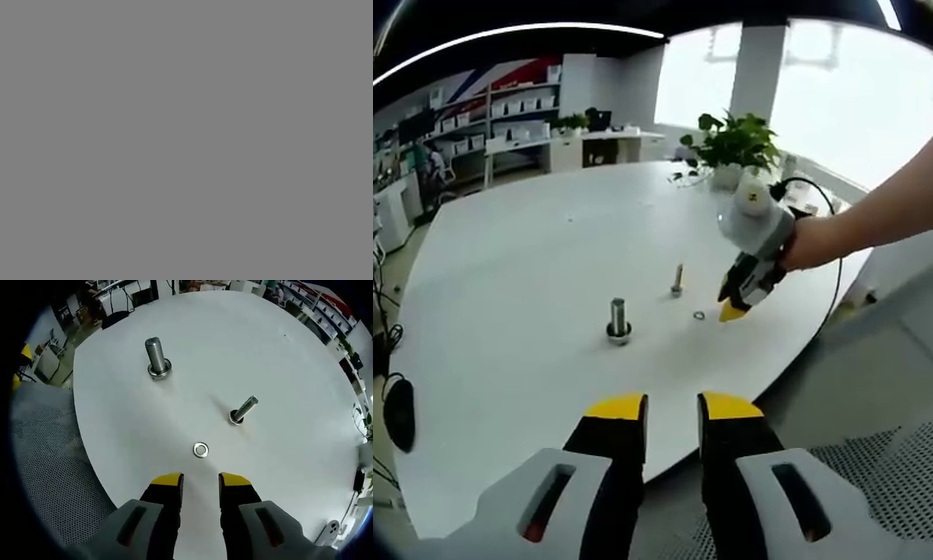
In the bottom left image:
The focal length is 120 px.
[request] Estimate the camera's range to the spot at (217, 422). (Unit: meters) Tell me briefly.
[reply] 0.161 metres from the camera.
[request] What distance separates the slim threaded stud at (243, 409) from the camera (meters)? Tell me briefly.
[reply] Close to 0.124 metres.
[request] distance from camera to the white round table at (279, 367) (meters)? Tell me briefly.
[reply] It's 0.203 metres away.
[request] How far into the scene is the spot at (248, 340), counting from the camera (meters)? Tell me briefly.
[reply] About 0.224 metres from the camera.
